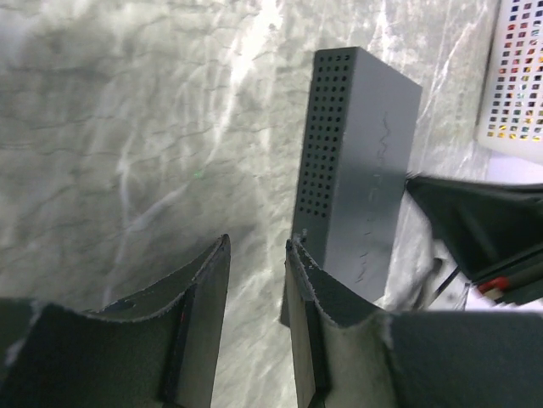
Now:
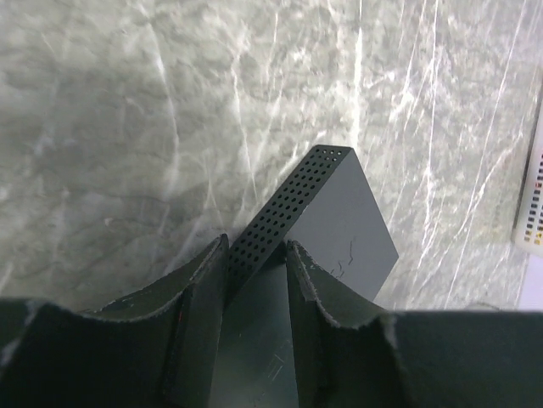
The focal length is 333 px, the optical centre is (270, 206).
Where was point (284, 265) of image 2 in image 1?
moved
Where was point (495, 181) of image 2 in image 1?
[460, 60]
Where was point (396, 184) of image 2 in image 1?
[341, 25]
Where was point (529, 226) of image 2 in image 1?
[493, 119]
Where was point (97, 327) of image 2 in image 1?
on the gripper
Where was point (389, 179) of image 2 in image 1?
[331, 14]
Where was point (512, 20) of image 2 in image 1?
out of view
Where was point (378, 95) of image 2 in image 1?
out of view
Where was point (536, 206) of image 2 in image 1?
[500, 95]
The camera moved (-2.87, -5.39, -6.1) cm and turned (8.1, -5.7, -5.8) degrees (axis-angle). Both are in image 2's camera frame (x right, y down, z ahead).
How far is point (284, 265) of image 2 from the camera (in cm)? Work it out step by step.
In image 1: it moved, so can't triangulate
Estimated depth ≈ 15.9 cm
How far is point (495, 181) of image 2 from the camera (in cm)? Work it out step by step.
In image 1: (460, 60)
Lens distortion: small
With the camera's turn undone = (460, 60) rotated by (-8.1, 5.7, 5.8) degrees = (508, 127)
Shift in y = 127 - 181 = -54 px
Pixels from centre = 127 - 206 = -79 px
Depth = (focal length · move down - pixels from centre · move ahead) / shift = (333 · (-5.39) - (-79) · (-6.1)) / (-54) = (-1794.87 - 481.9) / (-54) = -2276.77 / (-54) = 42.2 cm
